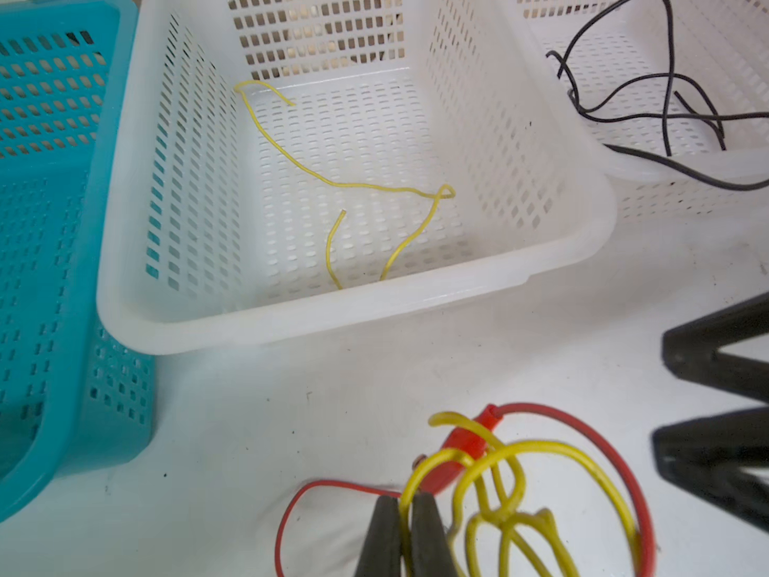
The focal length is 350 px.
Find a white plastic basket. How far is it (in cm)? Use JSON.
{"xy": [412, 88], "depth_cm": 37.4}
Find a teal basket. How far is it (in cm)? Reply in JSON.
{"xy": [27, 403], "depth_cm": 24.4}
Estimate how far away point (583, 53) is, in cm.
39.8
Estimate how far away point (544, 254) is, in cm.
17.1
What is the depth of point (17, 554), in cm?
21.1
